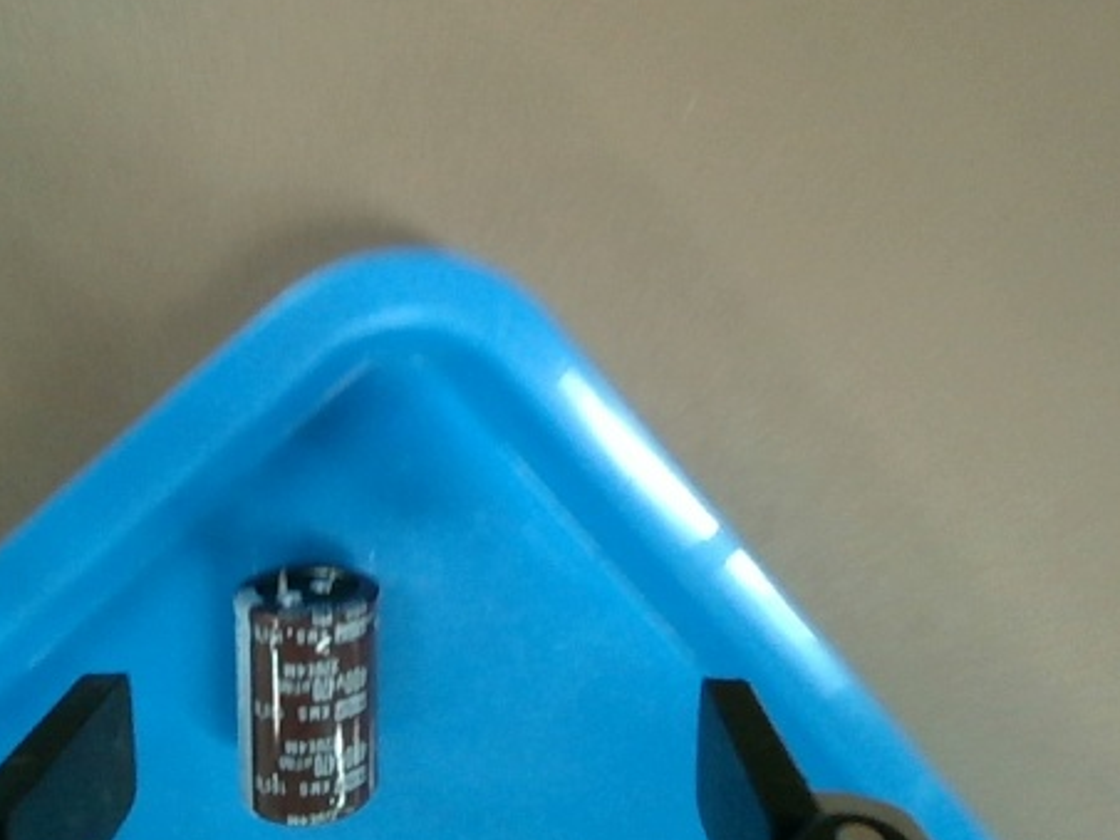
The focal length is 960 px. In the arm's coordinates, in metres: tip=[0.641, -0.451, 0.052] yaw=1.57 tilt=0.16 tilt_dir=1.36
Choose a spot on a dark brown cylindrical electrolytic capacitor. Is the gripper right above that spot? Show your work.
Dark brown cylindrical electrolytic capacitor: pixel (308, 692)
Going straight down, the gripper lands at: (392, 610)
Gap right in the picture ≈ -0.019 m
Gap up in the picture ≈ -0.007 m
Picture right, in the arm's axes = (cos(yaw), sin(yaw)) = (cos(1.57), sin(1.57)) = (0.001, 1.000)
Picture up, in the arm's axes = (-sin(yaw), cos(yaw)) = (-1.000, 0.001)
Move = gap right * picture right + gap up * picture up = -0.019 * (0.001, 1.000) + (-0.007) * (-1.000, 0.001) = (0.007, -0.019) m
Goal = tip + move = (0.641, -0.451) + (0.007, -0.019) = (0.648, -0.470) m
Distance to move = sqrt(0.007^2 + (-0.019)^2) = 0.02025 m
Lined up (within 0.02 m)? 0.02025 >= 0.02, so no
